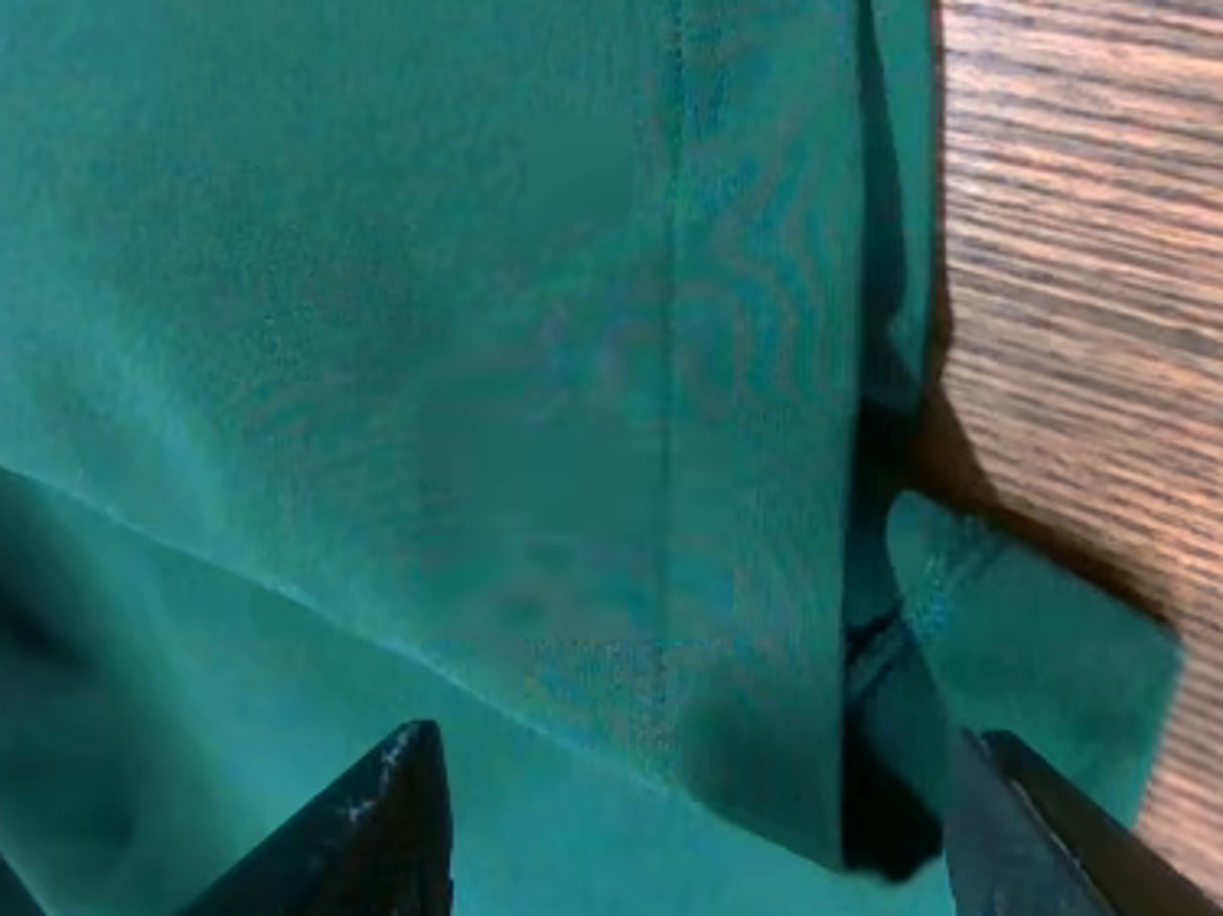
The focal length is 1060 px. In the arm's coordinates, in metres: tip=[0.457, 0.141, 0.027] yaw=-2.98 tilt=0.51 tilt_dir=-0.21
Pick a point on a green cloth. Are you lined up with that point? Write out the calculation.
Green cloth: at (311, 151)
Where the gripper would land: (803, 683)
Offset right in the image ~ -0.068 m
Offset up in the image ~ 0.054 m
Image right, in the arm's axes = (cos(yaw), sin(yaw)) = (cos(-2.98), sin(-2.98)) = (-0.987, -0.161)
Image up, in the arm's axes = (-sin(yaw), cos(yaw)) = (0.161, -0.987)
Move = offset right * image right + offset up * image up = -0.068 * (-0.987, -0.161) + 0.054 * (0.161, -0.987) = (0.076, -0.042) m
Goal = tip + move = (0.457, 0.141) + (0.076, -0.042) = (0.533, 0.099) m
Length of the move = sqrt(0.076**2 + (-0.042)**2) = 0.087 m
Lined up (within 0.02 m)? 0.087 >= 0.02, so no
